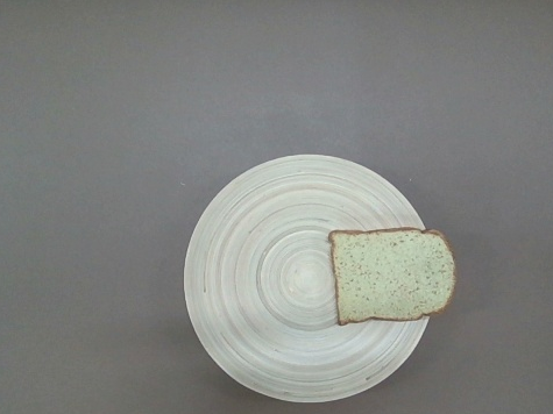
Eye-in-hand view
- Distance between the plate near x=257, y=266 and the bread near x=395, y=275 please
Use inches. Tell me briefly.
- 6.6 inches or so.
- check: width of the bread < 10 inches?
- yes
- Find the distance between the bread and the camera. Use inches. Answer in a sentence.
- The bread sits about 20.8 inches away.
